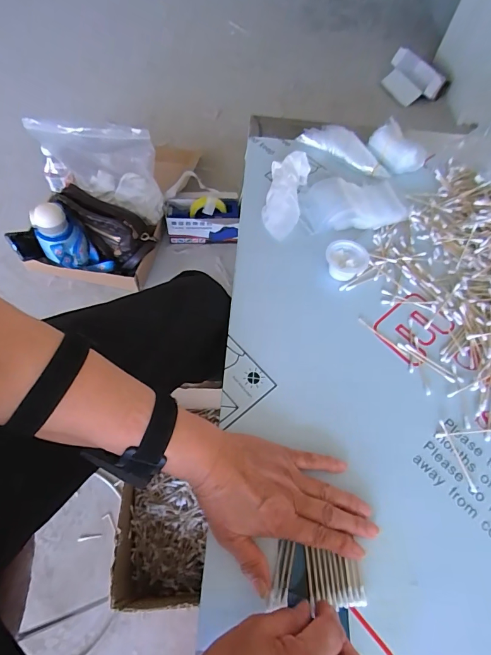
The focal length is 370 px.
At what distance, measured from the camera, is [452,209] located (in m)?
0.540

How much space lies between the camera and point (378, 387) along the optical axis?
41.3 centimetres

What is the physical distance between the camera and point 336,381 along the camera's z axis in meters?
0.416

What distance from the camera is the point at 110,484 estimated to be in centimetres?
76.0

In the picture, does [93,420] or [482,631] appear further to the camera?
[482,631]

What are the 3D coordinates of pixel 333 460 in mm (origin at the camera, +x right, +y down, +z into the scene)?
(86, 131, 366)

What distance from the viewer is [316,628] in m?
0.260

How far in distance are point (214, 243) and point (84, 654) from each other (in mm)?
952

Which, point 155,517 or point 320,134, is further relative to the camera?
point 155,517

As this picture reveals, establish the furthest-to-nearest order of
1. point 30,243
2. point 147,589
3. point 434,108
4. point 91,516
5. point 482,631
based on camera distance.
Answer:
point 434,108, point 30,243, point 91,516, point 147,589, point 482,631

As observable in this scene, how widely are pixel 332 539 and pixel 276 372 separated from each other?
170 millimetres

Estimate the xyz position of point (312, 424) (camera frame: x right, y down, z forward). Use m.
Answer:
(0.070, 0.102, 0.392)

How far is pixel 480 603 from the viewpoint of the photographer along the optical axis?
0.325m

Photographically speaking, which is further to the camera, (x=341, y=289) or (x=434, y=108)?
(x=434, y=108)

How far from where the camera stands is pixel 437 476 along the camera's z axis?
14.75 inches

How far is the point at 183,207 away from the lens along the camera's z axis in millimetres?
1039

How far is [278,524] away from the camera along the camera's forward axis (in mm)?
317

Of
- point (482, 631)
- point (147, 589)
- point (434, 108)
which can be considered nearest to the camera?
point (482, 631)

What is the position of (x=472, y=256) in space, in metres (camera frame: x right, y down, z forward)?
(0.303, -0.095, 0.498)

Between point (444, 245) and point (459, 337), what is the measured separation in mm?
139

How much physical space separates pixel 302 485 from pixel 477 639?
0.185 meters

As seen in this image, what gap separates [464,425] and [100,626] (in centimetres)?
70.0
